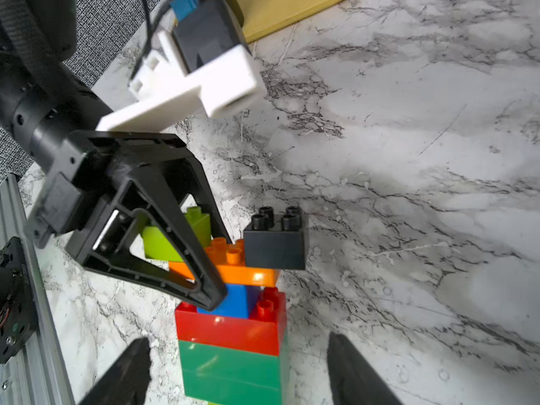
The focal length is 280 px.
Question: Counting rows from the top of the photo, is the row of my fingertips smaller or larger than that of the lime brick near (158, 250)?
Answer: The row number is larger for the fingertips.

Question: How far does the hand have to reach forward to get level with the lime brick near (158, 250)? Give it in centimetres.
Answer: Roughly 6.3 cm.

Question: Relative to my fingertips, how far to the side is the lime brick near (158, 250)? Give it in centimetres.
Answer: 4.4 cm left, more or less.

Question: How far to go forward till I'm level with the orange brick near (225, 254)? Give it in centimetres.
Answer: 6.6 cm in the pointing direction.

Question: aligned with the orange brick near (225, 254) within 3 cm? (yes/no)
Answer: yes

